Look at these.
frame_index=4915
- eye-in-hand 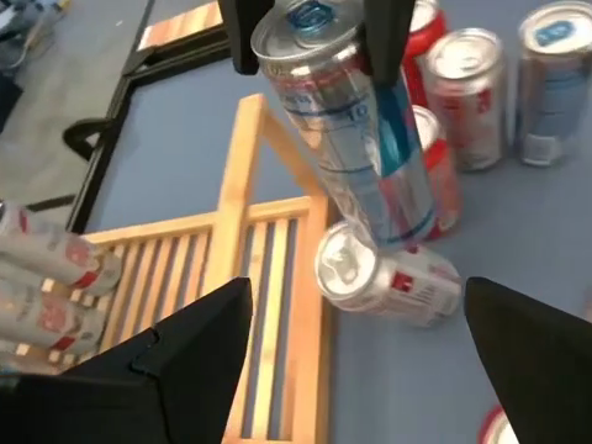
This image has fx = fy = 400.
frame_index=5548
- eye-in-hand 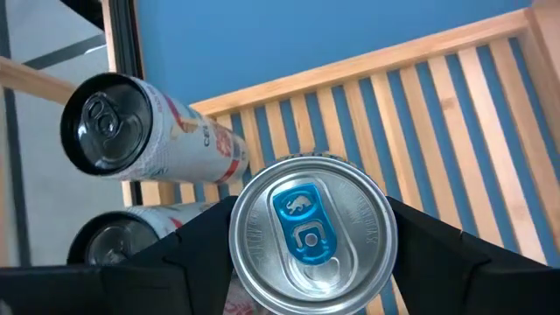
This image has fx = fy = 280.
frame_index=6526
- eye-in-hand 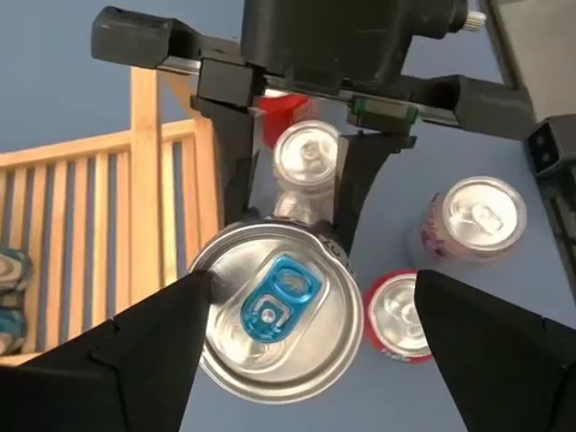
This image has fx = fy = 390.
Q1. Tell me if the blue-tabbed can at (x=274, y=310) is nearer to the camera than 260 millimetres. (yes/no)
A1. yes

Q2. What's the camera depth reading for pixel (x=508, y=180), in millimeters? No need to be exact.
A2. 428 millimetres

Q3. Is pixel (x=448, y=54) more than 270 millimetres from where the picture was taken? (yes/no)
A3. yes

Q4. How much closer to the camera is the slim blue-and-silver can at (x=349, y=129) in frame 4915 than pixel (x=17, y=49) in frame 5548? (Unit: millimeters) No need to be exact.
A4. 1436 millimetres

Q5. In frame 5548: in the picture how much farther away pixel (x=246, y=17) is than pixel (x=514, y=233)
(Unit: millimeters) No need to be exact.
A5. 94 millimetres

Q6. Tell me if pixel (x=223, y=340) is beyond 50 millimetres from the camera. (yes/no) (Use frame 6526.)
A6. yes

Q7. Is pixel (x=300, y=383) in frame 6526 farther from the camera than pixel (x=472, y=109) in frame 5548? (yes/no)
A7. no

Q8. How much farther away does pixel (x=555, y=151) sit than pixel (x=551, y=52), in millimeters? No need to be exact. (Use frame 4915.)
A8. 87 millimetres

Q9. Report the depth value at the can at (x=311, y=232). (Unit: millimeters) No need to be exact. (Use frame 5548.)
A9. 87 millimetres

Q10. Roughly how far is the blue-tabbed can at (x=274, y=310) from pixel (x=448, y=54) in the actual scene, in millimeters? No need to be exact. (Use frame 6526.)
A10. 453 millimetres

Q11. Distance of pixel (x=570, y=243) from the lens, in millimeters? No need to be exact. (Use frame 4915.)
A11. 319 millimetres

